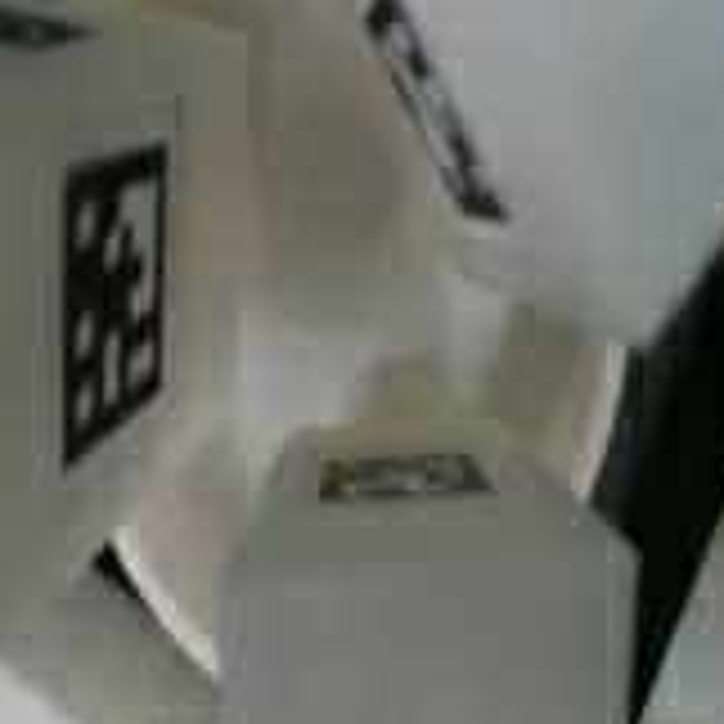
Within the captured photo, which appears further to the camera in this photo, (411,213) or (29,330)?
(411,213)

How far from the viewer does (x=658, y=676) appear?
0.158 meters

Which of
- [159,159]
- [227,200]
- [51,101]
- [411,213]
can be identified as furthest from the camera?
[411,213]

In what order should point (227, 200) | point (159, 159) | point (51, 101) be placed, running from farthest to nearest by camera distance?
1. point (227, 200)
2. point (159, 159)
3. point (51, 101)

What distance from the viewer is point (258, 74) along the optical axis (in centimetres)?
13.9

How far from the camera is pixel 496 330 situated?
143 millimetres

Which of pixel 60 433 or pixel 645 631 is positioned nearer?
pixel 60 433

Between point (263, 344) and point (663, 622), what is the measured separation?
0.312 feet

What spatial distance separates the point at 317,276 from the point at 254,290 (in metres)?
0.013

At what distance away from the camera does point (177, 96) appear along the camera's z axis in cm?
9.8

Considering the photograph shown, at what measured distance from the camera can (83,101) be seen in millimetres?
78

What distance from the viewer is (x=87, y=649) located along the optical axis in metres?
0.149

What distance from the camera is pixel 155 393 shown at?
10.0 centimetres

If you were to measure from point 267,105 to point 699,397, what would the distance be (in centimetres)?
9.5

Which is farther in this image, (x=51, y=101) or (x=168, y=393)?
(x=168, y=393)

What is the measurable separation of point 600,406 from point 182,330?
7.1 cm

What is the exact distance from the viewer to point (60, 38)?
0.075m

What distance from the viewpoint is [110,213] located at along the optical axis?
8.5 centimetres

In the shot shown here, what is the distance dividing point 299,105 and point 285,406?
0.035m

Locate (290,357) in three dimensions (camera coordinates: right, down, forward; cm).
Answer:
(-1.5, -0.1, 14.8)

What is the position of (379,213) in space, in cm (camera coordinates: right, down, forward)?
(0.4, -1.7, 14.2)

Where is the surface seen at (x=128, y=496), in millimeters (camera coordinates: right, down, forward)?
(-32, 10, 96)

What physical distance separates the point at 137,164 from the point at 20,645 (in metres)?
0.082
